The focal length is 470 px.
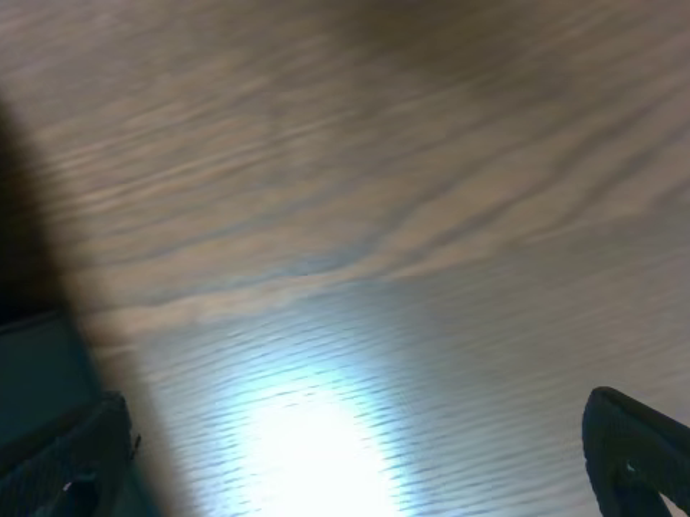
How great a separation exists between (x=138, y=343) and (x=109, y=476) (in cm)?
18.4

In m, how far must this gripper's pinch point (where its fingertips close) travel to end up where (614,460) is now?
0.049

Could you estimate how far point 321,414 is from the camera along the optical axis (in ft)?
0.843

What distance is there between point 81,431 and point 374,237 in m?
0.179

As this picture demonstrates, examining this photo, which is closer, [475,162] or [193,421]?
[475,162]

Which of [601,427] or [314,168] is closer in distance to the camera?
[601,427]

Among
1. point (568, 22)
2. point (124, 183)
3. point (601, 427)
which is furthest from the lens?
point (124, 183)

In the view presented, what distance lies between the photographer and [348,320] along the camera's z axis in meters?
0.249

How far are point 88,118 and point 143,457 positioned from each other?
0.191 m

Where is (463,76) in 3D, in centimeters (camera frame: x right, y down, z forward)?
(5.9, -9.0, 23.0)

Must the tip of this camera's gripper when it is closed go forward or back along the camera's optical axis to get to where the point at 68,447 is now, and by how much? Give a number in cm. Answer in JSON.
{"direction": "back", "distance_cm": 1.9}

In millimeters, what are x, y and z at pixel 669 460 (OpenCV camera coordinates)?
(48, 30, 68)

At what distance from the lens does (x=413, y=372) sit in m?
0.251

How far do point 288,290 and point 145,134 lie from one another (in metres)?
0.111

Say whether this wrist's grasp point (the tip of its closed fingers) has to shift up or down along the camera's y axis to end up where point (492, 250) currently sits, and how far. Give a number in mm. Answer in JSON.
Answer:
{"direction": "up", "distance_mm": 38}

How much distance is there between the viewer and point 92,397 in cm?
25.7

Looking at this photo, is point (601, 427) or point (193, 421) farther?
point (193, 421)

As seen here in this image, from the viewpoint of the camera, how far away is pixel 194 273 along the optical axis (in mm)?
252

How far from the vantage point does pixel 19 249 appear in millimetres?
257

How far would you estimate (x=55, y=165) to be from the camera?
250 millimetres

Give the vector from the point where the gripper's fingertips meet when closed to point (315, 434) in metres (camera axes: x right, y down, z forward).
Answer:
(-0.017, 0.063, 0.164)

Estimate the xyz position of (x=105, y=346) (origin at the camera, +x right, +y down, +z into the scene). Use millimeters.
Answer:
(-133, 49, 261)

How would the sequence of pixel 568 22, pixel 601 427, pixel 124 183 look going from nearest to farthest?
pixel 601 427
pixel 568 22
pixel 124 183

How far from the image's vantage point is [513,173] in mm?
234

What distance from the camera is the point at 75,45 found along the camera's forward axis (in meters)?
0.241

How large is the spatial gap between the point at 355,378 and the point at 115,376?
135 millimetres

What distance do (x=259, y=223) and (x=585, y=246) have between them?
0.169m
